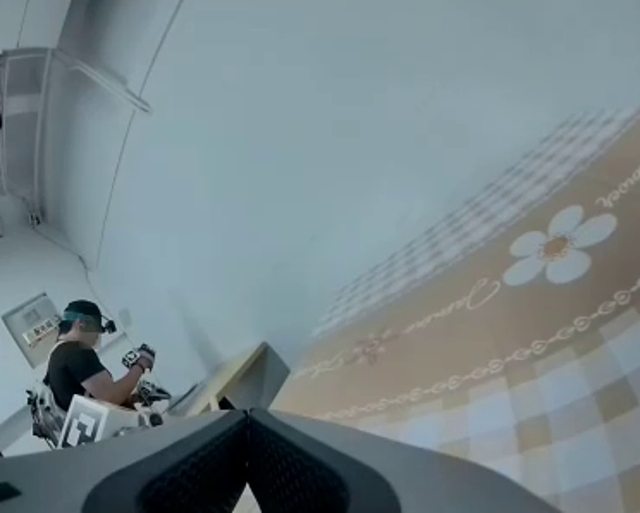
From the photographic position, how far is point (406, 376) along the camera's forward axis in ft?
1.160

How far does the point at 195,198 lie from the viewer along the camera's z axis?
117.2 centimetres

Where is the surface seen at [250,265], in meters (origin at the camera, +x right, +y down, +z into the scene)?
(-0.333, 0.044, 1.223)

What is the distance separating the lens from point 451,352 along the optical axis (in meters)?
0.333

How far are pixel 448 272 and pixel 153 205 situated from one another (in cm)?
143.4

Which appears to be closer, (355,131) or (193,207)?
(355,131)

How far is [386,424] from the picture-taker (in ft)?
0.965

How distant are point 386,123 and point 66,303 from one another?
262.5 cm

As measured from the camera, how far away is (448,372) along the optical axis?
30.6cm

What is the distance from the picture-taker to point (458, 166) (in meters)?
0.822

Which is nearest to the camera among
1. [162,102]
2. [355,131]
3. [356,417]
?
[356,417]

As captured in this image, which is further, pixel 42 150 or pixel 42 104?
pixel 42 150

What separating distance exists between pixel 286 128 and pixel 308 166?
0.165 metres

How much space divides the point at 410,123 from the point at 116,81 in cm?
147.1

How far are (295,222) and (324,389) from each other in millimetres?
733

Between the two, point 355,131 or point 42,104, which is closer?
point 355,131

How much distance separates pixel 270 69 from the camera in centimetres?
86.0

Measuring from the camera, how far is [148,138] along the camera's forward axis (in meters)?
1.108

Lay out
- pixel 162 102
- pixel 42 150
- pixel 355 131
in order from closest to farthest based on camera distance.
pixel 355 131, pixel 162 102, pixel 42 150

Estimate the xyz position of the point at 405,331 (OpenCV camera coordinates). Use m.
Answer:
(0.155, 0.130, 0.461)

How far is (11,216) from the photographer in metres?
1.318

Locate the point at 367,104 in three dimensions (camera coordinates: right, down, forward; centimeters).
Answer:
(17.3, -50.1, 83.3)

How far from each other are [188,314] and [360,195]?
1.290m
